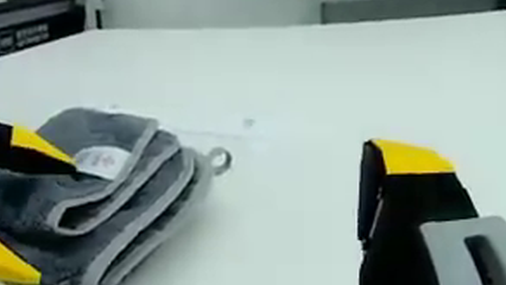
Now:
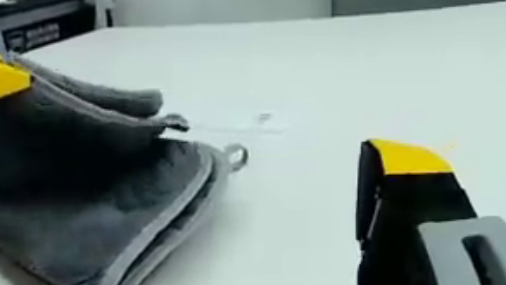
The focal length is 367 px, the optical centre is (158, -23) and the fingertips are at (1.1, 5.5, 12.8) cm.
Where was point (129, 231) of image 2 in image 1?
[110, 230]
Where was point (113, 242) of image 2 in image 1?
[94, 240]
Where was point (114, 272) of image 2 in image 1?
[95, 269]
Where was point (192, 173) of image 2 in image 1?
[174, 175]
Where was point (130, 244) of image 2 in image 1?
[111, 242]
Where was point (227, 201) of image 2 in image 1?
[209, 203]
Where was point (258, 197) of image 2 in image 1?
[241, 200]
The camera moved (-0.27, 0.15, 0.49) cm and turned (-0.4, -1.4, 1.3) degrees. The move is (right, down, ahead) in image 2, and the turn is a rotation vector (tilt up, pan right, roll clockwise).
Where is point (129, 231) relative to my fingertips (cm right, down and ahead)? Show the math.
In image 1: (110, 230)
Lens distortion: too large to triangulate
Depth by eye ≈ 19.3 cm
Right of the camera ≈ -1.9 cm
Down from the camera ≈ 16.2 cm
Offset = (right, down, depth) - fingertips = (-1.9, 16.2, 19.3) - (1.1, 5.5, 12.8) = (-3.0, 10.7, 6.5) cm
Is that point where the fingertips would close? no
